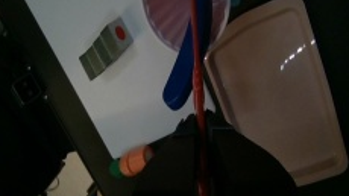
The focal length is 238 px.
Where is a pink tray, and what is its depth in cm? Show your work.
Pixel: (282, 86)
Edge pixels: (224, 112), (327, 80)
Size in the image = sqrt((327 - 224)^2 + (112 - 80)^2) = 108 px
Real size ≈ 15.0 cm
Depth = focal length * real size / size in the image = 238 * 15.0 / 108 = 33.1 cm
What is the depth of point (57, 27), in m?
0.460
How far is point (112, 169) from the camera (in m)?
0.542
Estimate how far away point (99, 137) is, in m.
0.533
